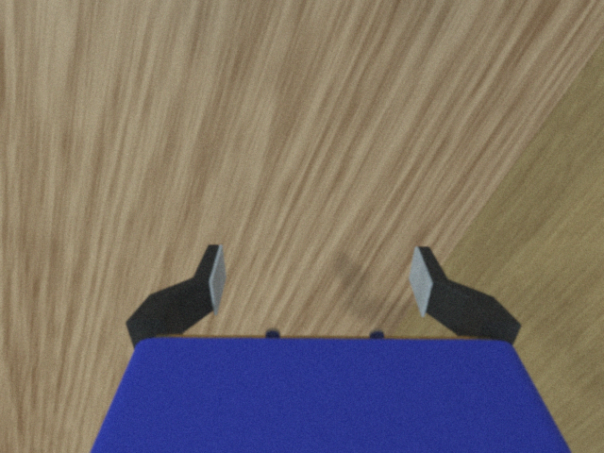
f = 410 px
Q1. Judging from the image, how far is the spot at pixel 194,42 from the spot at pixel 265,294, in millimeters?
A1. roughly 186 millimeters

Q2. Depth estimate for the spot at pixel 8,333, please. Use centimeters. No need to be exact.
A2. roughly 34 centimeters

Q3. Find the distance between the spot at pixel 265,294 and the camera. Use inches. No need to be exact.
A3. roughly 13 inches

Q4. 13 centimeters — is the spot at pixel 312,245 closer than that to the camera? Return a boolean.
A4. false

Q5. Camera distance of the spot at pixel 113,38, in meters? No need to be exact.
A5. roughly 0.23 meters

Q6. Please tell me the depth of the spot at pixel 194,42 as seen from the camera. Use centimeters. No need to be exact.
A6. roughly 23 centimeters

